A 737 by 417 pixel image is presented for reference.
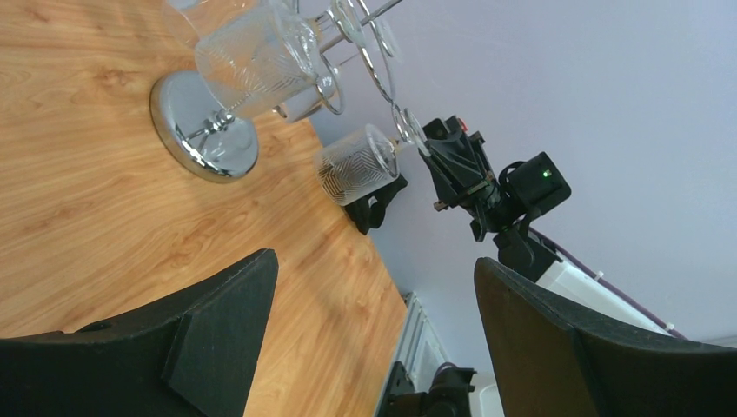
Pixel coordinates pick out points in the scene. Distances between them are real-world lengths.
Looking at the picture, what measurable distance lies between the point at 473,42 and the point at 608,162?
0.330 meters

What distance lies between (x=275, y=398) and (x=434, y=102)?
568mm

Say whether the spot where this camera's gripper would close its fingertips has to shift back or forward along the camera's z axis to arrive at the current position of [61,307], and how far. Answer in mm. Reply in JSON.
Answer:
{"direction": "forward", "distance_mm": 129}

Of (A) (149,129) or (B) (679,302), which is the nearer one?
(A) (149,129)

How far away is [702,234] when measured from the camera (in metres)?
0.676

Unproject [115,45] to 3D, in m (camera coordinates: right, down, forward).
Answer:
(-0.278, -0.178, 0.396)

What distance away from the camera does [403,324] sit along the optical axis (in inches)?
30.93

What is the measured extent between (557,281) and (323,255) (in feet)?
1.130

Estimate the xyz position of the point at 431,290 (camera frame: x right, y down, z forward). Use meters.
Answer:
(0.132, 0.184, 0.882)

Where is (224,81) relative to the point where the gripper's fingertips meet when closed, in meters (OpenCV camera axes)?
(-0.112, -0.116, 0.129)

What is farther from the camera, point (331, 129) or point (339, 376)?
point (331, 129)

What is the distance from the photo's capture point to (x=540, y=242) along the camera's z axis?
0.487 m

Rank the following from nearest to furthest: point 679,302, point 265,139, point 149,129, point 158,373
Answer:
point 158,373
point 149,129
point 265,139
point 679,302

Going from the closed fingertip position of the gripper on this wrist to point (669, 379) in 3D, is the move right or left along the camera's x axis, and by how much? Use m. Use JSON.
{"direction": "right", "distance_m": 0.040}

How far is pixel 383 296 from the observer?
0.748m

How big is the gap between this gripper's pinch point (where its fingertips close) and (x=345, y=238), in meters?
0.548

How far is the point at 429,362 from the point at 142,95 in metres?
0.731

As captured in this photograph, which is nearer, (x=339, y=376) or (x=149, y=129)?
(x=149, y=129)

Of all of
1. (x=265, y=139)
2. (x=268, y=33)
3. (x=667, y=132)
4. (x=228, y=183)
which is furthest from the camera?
(x=667, y=132)

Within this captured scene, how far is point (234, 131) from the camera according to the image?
1.596 feet

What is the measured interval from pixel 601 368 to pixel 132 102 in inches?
18.22

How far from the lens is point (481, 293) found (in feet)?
0.444

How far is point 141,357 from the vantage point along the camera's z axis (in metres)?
0.065

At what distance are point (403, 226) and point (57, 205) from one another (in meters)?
0.626

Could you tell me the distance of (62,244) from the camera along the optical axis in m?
0.292

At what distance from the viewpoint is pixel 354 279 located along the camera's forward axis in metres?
0.670

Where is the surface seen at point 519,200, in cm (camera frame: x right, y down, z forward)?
(17.8, -1.5, 46.3)
